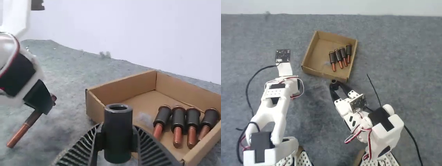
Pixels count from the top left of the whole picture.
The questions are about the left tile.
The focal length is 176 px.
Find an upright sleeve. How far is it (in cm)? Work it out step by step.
Pixel: (117, 121)
Endpoints: (117, 103), (117, 163)
Span in the image = 163 − 103 = 60 px
Physical span ≈ 3.8 cm
Distance from the camera = focal length × physical span / span in the image = 176 × 3.8 / 60 = 11.1 cm
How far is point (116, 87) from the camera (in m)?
0.263
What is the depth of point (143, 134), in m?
0.108
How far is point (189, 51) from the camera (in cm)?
39.7
